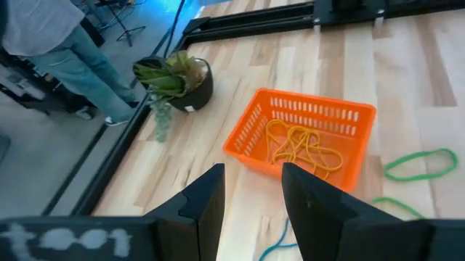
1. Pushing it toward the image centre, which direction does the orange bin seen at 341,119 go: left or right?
Left
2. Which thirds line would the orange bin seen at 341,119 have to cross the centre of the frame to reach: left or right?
Left
